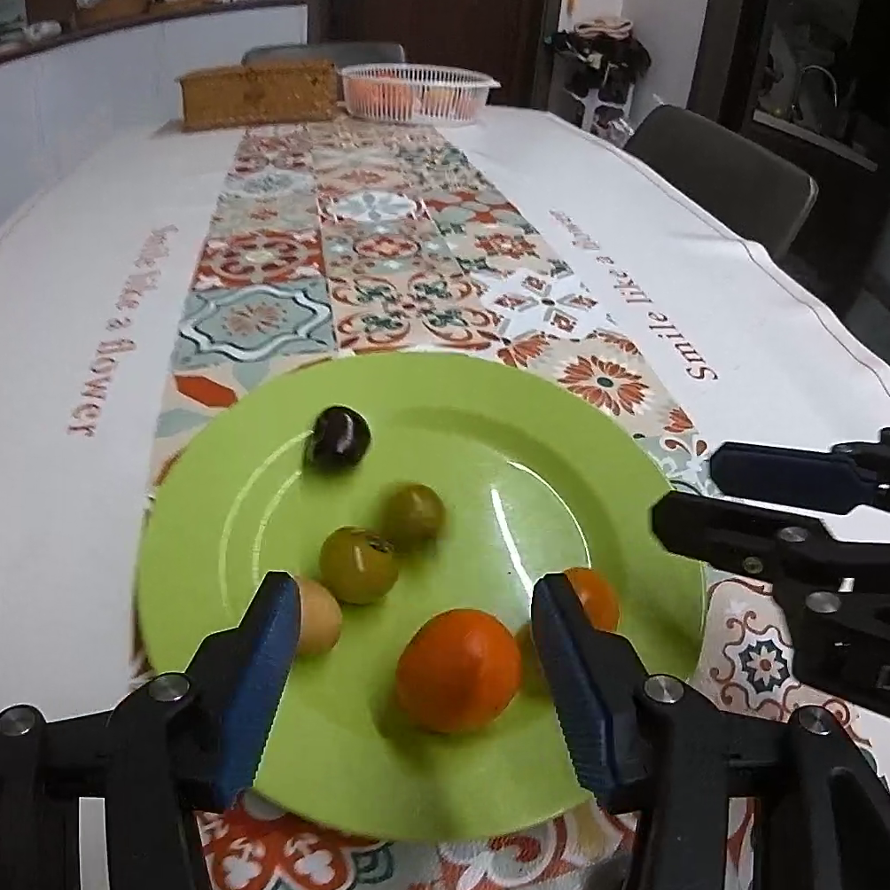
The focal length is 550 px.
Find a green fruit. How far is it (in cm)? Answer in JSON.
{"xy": [355, 562], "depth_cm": 18.2}
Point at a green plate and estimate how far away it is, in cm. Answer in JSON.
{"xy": [542, 486], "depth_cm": 24.1}
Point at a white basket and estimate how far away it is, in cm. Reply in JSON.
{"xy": [394, 94], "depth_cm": 73.3}
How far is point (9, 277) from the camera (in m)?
0.382
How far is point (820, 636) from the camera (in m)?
0.075
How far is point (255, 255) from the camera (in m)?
0.398
